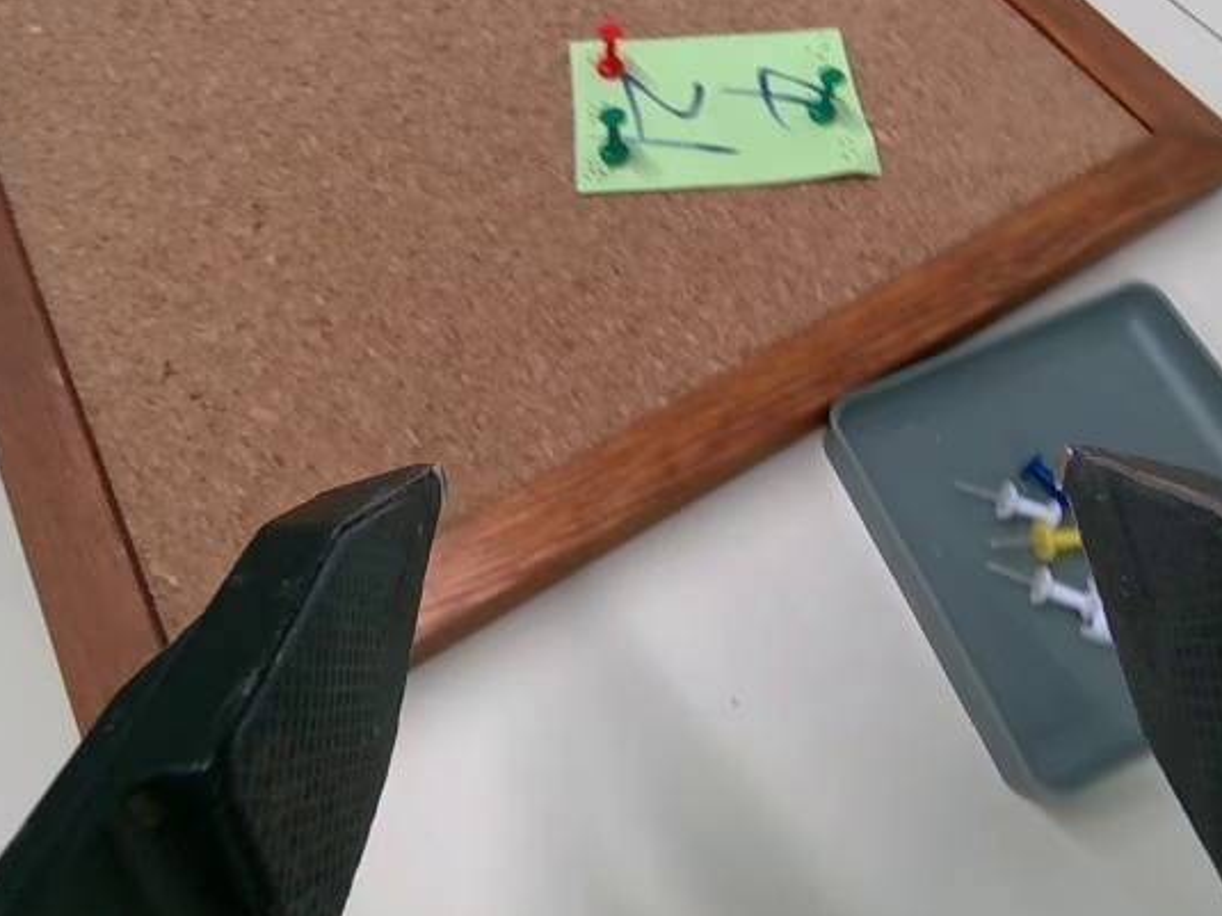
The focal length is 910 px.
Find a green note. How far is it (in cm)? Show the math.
Pixel: (722, 108)
Edge pixels: (575, 118), (861, 104)
Size in the image = √((861 - 575)² + (118 - 104)²) = 286 px
Actual size ≈ 7.6 cm
Distance = focal length × actual size / size in the image = 910 × 7.6 / 286 = 24.2 cm
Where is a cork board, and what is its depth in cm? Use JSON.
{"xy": [266, 74], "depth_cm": 23.8}
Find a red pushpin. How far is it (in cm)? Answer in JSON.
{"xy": [613, 33], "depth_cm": 24.1}
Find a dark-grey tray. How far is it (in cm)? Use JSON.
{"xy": [1115, 375], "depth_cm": 21.3}
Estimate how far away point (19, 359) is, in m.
0.20
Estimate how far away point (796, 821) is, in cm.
17.4
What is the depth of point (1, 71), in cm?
23.6
